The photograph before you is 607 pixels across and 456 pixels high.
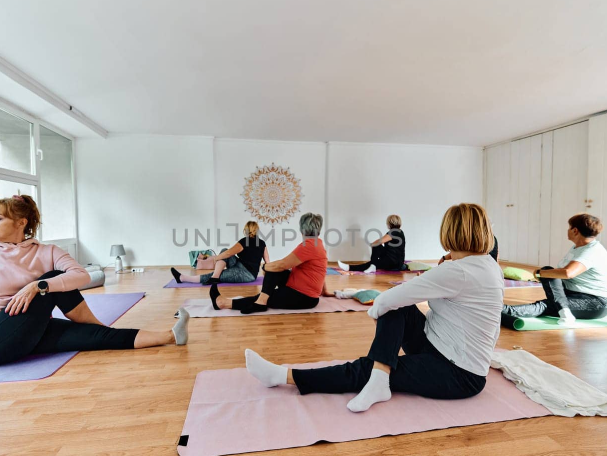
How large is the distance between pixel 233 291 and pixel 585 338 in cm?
338

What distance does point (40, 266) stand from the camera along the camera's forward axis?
1.83m

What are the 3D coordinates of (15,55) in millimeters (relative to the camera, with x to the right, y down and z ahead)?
(-2894, -1725, 3132)

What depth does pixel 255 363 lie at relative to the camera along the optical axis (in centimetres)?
154

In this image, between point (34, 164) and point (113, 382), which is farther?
point (34, 164)

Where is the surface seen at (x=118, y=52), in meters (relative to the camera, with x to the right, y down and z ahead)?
(-1.81, -1.70, 3.10)

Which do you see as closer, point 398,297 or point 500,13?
point 398,297

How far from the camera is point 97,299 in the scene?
354 cm

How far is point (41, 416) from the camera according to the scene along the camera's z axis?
52.4 inches

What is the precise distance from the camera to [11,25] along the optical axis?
261cm

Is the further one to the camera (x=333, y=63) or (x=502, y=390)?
(x=333, y=63)

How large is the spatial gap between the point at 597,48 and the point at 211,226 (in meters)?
5.91

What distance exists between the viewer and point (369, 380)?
1458 mm

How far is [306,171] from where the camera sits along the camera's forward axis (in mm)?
6986

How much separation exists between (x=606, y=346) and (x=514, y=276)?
2942 millimetres

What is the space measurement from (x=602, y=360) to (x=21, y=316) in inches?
136

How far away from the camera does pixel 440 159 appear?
758 centimetres

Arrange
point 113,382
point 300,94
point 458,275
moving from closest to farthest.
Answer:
point 458,275, point 113,382, point 300,94

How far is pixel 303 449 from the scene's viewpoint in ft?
3.87

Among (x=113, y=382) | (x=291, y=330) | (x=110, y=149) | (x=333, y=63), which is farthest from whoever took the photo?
(x=110, y=149)

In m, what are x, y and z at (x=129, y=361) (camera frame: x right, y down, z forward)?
(-1.07, 0.82, 1.92)

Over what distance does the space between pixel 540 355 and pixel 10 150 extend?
20.5ft

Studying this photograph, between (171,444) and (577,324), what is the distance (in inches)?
128
